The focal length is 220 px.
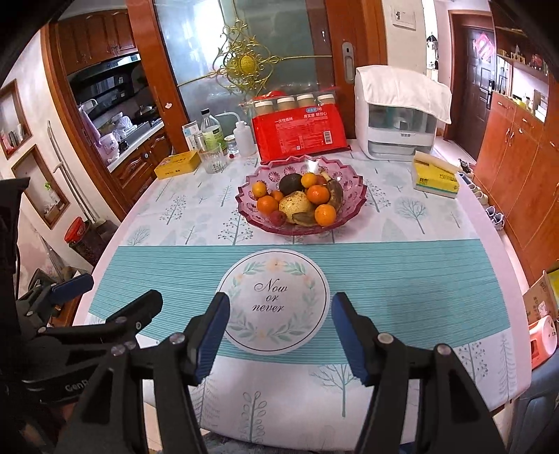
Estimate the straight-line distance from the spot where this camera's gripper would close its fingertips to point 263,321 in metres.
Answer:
0.227

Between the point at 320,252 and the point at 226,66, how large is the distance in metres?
0.728

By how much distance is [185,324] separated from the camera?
343mm

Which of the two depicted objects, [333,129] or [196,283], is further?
[333,129]

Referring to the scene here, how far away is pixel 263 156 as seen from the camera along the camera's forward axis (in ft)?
2.047

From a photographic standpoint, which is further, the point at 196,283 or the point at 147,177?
the point at 147,177

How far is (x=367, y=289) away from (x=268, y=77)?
737 mm

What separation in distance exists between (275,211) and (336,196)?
129mm

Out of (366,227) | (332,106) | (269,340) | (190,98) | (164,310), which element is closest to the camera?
(269,340)

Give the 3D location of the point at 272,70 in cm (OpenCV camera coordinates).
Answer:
(-2.7, -59.7, 57.6)

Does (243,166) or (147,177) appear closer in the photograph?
(243,166)

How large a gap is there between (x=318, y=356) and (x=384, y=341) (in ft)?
0.811

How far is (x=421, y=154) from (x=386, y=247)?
11.93 inches

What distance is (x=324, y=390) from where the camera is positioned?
0.246 m

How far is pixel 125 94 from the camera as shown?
1.467m

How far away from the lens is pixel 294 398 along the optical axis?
24.4cm

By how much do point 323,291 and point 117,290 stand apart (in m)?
0.488

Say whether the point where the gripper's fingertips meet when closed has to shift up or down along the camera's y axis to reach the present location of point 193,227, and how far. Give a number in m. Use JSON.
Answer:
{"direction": "up", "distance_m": 0.068}

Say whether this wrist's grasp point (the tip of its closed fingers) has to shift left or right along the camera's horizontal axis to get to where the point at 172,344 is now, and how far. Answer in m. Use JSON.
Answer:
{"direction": "left", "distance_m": 0.045}

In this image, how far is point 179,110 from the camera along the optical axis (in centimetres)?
68.9

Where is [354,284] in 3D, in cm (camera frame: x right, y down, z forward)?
(12.9, 7.7, 35.0)

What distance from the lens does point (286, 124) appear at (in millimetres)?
569

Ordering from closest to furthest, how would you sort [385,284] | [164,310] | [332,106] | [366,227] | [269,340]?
1. [269,340]
2. [385,284]
3. [164,310]
4. [366,227]
5. [332,106]

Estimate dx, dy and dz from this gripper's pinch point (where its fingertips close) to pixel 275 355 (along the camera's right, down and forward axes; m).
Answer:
(-0.009, 0.139, 0.164)

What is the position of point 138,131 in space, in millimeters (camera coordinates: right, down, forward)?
(-1215, -931, 1356)

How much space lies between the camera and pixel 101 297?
1.327 ft

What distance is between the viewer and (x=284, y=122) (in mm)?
565
